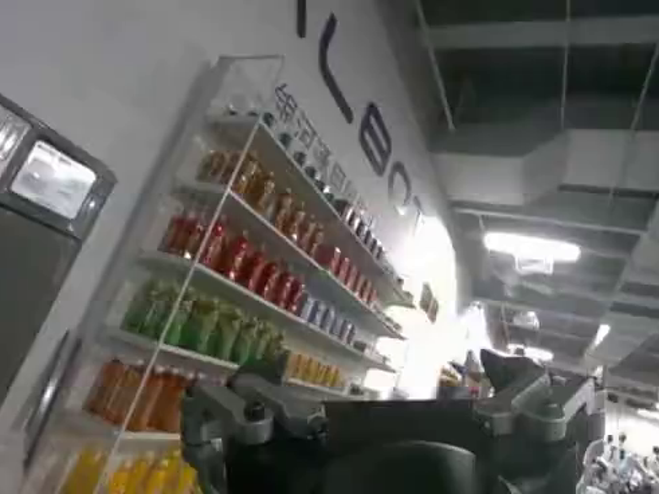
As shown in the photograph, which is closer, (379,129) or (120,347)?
(120,347)

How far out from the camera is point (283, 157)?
196.7 centimetres

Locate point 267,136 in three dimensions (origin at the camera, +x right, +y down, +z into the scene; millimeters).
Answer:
(-244, -444, 1824)

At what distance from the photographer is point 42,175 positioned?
68.5 cm

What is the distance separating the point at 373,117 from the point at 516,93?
2.061 meters

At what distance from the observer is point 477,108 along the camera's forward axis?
4717 mm

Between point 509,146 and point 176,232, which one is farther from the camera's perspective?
point 509,146

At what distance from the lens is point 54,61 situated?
1506mm

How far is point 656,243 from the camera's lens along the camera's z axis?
15.222 feet

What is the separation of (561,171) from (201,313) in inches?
172.30

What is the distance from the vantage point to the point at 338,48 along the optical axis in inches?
113.61

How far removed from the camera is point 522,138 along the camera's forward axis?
432.2cm

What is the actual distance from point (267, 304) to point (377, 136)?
1.998 meters

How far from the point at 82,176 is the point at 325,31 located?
2.348 meters

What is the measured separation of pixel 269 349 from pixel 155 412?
2.100ft

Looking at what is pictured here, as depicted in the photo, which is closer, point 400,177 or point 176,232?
point 176,232

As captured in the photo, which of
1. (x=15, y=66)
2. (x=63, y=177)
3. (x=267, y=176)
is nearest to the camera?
(x=63, y=177)

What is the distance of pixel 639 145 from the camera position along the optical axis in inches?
154.12

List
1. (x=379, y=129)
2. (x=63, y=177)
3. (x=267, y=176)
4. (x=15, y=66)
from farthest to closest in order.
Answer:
(x=379, y=129)
(x=267, y=176)
(x=15, y=66)
(x=63, y=177)

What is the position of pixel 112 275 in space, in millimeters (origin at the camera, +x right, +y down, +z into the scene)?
(-837, 112, 1786)

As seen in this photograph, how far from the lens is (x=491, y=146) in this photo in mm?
4434

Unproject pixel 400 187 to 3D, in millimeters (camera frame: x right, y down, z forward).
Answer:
(682, -565, 4197)

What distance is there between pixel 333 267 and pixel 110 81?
147.5 cm
